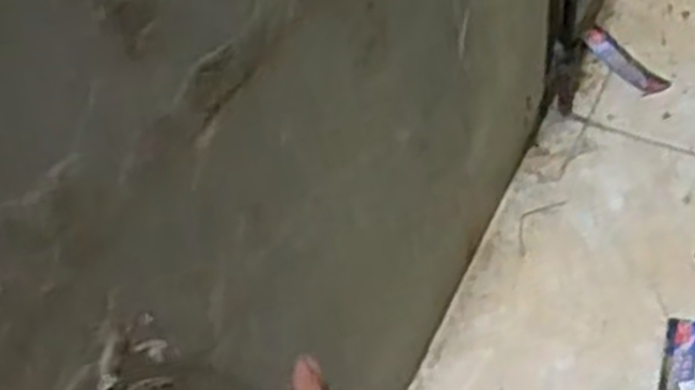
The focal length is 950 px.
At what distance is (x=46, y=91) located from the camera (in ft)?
0.868

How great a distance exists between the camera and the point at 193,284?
357 mm

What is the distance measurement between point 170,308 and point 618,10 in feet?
2.121

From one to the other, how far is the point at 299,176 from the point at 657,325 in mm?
358

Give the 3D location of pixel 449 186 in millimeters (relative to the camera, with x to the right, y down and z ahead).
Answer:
(65, -5, 598)

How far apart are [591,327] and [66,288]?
0.451 m

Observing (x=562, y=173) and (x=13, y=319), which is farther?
(x=562, y=173)

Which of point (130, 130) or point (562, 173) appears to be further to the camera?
point (562, 173)

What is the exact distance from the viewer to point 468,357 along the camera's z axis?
0.661 metres

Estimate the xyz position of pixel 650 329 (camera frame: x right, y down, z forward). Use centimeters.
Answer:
(21.6, 9.6, 65.0)

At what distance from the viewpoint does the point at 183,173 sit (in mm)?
331

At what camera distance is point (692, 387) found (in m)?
0.616

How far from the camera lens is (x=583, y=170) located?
754 millimetres

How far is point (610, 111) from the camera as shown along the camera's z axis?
0.790 m

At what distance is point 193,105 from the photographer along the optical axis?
32.2cm

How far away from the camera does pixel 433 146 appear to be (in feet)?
1.795

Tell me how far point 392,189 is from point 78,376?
8.96 inches

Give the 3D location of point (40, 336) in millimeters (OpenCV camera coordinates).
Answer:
(-86, 41, 290)

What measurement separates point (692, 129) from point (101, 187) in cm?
59.1

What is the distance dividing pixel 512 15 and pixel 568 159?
203mm
